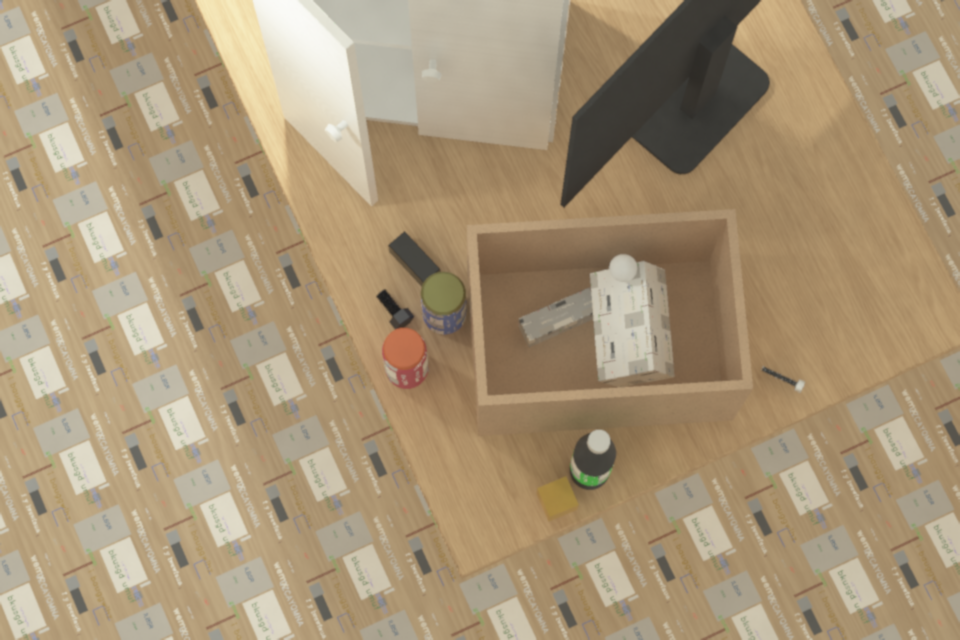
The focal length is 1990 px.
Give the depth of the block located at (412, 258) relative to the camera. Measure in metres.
The camera is 2.98 m from the block located at (412, 258).
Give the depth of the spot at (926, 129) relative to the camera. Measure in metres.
The camera is 3.88 m from the spot at (926, 129).
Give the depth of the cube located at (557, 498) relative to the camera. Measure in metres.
The camera is 2.88 m from the cube located at (557, 498).
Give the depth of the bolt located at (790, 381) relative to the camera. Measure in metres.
The camera is 2.96 m from the bolt located at (790, 381).
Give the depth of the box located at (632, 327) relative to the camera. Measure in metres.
The camera is 2.86 m from the box located at (632, 327).
